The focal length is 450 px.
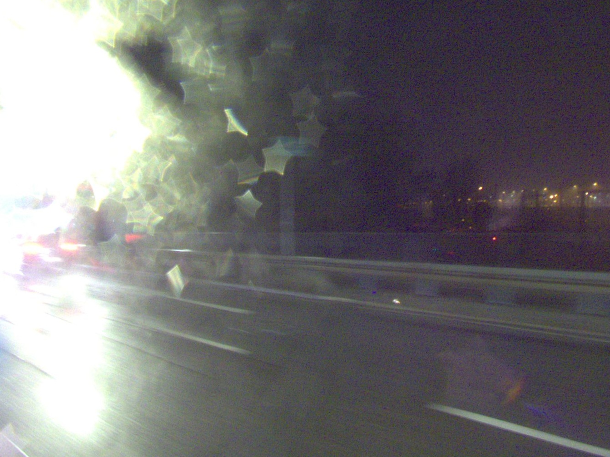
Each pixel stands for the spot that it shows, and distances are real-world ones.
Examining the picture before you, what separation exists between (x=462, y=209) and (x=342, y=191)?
53.1 metres

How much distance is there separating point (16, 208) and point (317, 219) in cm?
4707

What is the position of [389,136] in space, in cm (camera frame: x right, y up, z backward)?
(960, 1016, -5234)

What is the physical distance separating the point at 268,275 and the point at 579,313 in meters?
6.74

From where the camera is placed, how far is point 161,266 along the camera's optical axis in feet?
49.1

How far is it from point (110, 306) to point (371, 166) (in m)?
16.1

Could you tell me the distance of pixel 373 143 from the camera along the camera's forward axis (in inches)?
2298

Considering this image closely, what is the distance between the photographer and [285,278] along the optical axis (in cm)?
1085

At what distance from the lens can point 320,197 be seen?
2221 cm

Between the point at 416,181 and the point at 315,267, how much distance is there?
43750 mm

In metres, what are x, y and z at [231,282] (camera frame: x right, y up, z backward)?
(-1.90, -1.36, -11.54)

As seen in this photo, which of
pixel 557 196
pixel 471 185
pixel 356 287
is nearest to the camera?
pixel 356 287

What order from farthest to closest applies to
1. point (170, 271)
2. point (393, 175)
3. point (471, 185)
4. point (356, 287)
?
1. point (471, 185)
2. point (393, 175)
3. point (170, 271)
4. point (356, 287)

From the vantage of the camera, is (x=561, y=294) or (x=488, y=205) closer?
(x=561, y=294)

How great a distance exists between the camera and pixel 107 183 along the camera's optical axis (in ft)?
80.0

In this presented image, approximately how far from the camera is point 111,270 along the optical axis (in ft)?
52.9

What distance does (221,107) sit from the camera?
95.0 inches

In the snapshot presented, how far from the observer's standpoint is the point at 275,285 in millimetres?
10609

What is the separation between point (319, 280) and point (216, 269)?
13.4ft

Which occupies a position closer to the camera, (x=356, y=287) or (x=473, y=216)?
(x=356, y=287)

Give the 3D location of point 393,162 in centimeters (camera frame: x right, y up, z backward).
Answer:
(964, 705, -5084)

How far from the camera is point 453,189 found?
70.4 m

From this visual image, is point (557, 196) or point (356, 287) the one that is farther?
point (557, 196)
